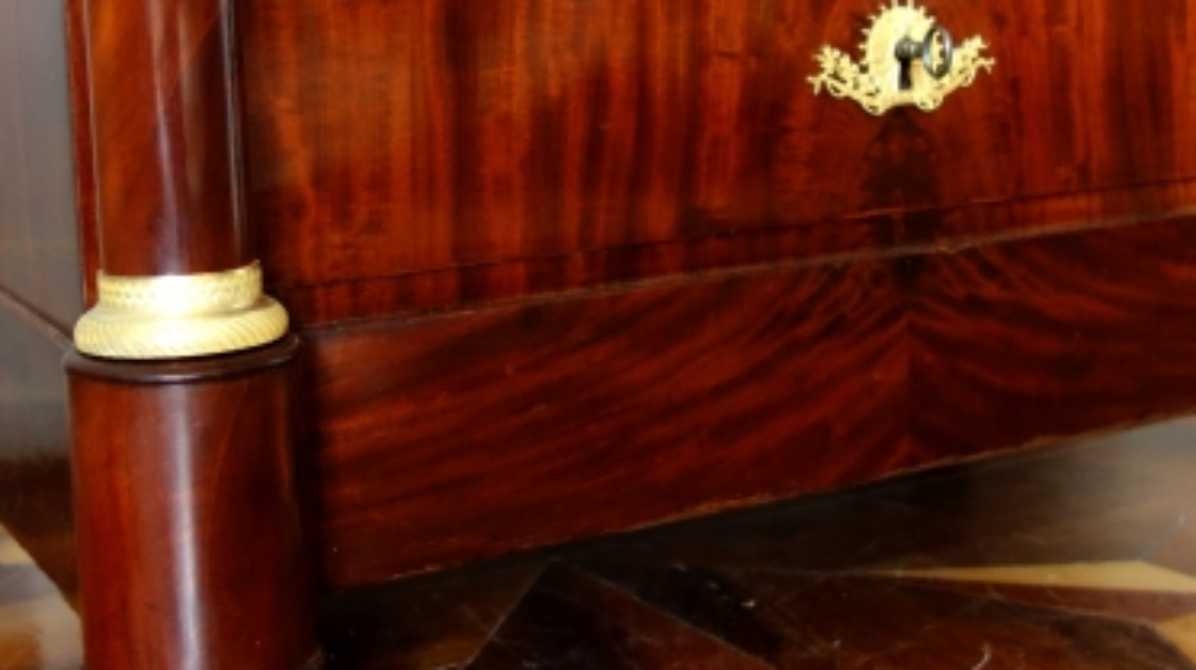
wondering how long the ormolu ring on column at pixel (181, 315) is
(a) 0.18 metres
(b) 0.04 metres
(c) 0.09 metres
(c)
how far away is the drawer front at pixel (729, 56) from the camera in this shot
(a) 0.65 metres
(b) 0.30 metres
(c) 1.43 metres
(c)
